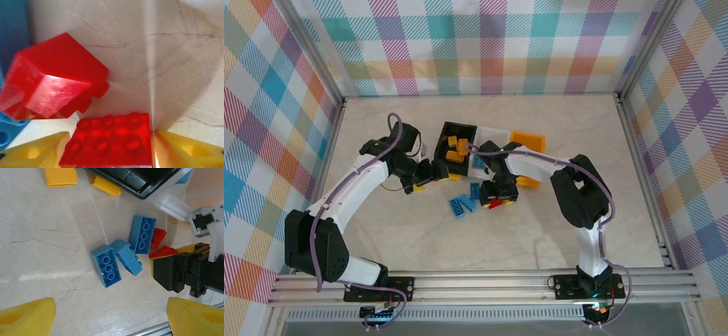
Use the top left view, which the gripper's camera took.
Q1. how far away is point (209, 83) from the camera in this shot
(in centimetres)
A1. Looking through the camera, point (209, 83) is about 6.6 cm away.

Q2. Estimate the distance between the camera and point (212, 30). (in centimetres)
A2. The camera's distance to point (212, 30) comes out to 5.5 cm.

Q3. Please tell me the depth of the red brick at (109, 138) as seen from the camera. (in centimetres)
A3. The red brick at (109, 138) appears at a camera distance of 7.4 cm.

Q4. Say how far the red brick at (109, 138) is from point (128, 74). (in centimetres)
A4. As the crow flies, the red brick at (109, 138) to point (128, 74) is 3.6 cm.

